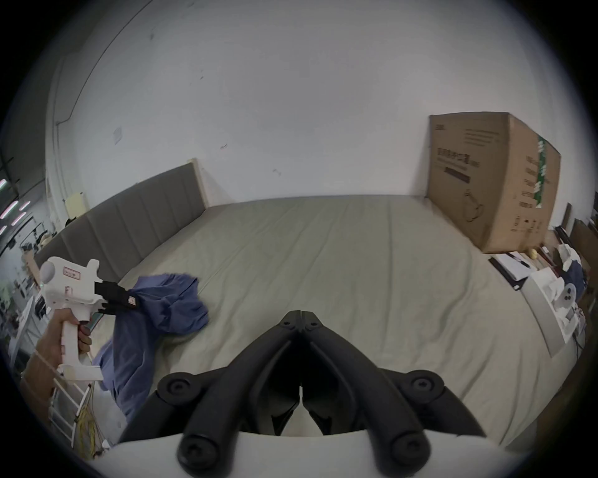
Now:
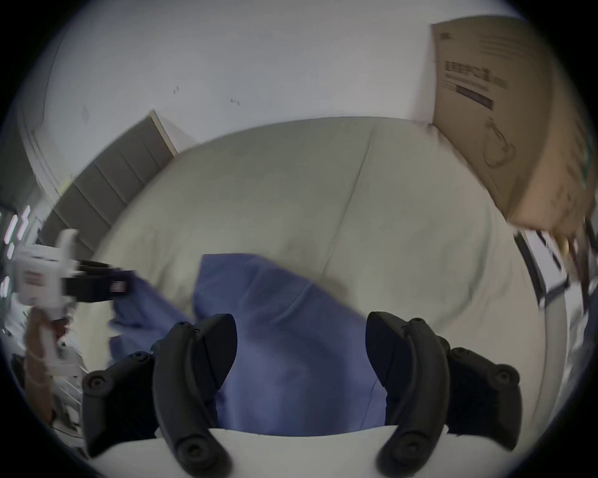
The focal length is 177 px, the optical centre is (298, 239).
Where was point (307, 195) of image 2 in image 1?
[365, 250]
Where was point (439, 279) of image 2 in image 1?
[448, 284]
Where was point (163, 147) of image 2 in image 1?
[199, 196]
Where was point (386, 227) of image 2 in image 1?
[414, 264]
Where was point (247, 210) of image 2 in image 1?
[327, 258]
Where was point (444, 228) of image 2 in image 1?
[444, 261]
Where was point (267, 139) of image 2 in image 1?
[310, 209]
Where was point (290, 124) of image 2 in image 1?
[323, 198]
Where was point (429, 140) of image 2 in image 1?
[425, 209]
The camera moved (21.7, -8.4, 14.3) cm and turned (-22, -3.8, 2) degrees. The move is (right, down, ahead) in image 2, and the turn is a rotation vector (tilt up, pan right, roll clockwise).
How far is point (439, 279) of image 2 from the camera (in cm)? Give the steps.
In image 1: (448, 284)
Lens distortion: too large to triangulate
Estimated depth ≈ 18.8 cm
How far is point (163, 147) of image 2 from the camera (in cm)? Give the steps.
In image 1: (199, 196)
Lens distortion: too large to triangulate
Estimated depth ≈ 81.6 cm
